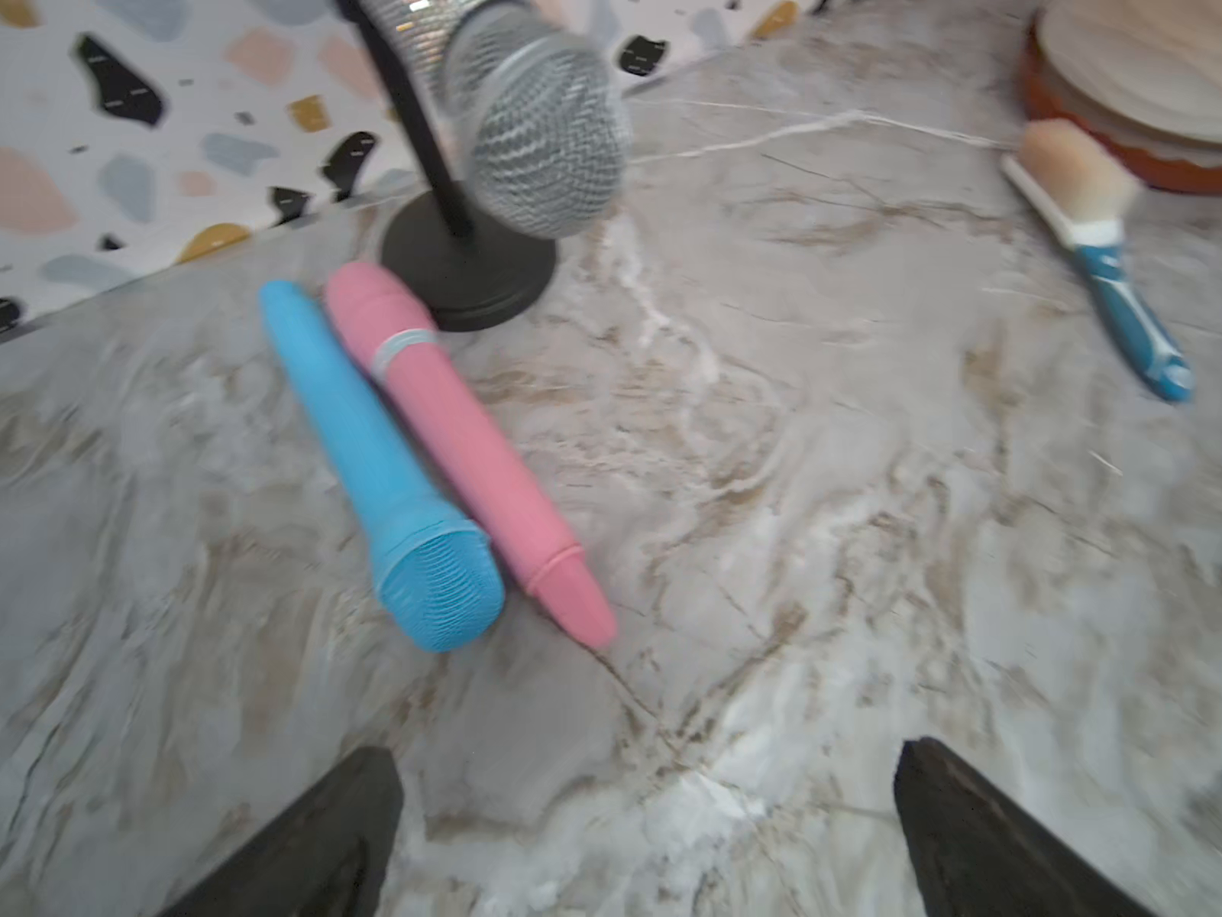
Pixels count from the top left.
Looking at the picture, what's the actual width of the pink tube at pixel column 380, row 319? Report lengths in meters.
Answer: That'd be about 0.031 meters.
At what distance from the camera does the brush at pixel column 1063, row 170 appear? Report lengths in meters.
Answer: The brush at pixel column 1063, row 170 sits about 0.310 meters away.
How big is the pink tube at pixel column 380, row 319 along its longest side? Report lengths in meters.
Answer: 0.226 meters end to end.
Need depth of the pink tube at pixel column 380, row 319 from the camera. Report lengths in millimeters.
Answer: The depth is 257 millimeters.
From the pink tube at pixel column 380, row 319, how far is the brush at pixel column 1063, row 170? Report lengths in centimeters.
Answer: Somewhere around 40.1 centimeters.
